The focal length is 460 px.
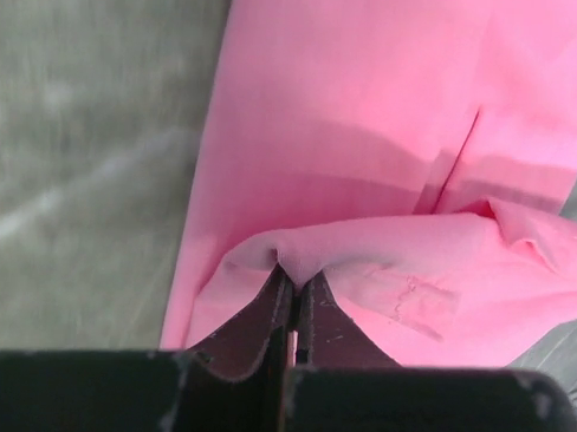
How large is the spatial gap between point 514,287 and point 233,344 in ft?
0.565

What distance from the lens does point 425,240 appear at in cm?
17.2

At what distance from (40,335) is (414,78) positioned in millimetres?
165

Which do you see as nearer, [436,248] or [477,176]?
[436,248]

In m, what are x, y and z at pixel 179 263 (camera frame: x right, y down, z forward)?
(-0.042, 0.019, 0.182)

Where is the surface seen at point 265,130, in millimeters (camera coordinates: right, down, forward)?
(-7, -29, 156)

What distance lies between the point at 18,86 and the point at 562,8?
0.637 ft

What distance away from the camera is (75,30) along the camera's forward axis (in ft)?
0.427

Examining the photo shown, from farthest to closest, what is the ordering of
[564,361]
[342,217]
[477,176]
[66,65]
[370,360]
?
[564,361] → [477,176] → [342,217] → [66,65] → [370,360]

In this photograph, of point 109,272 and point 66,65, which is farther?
point 109,272

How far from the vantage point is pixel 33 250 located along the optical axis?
0.515 ft

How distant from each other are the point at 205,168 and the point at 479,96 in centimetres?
11.3

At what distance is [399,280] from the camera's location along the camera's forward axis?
17.7cm

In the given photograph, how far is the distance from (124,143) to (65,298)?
6.3 cm

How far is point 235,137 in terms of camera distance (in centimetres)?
15.6

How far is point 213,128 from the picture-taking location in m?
0.157

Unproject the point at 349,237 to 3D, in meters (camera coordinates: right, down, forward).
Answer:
(0.020, 0.007, 0.150)

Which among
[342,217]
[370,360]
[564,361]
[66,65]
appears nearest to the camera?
[370,360]

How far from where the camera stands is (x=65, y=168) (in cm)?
14.8

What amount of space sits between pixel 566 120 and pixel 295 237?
0.161 meters

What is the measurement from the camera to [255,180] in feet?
0.538

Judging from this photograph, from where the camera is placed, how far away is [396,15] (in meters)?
0.148

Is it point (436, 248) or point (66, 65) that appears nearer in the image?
point (66, 65)
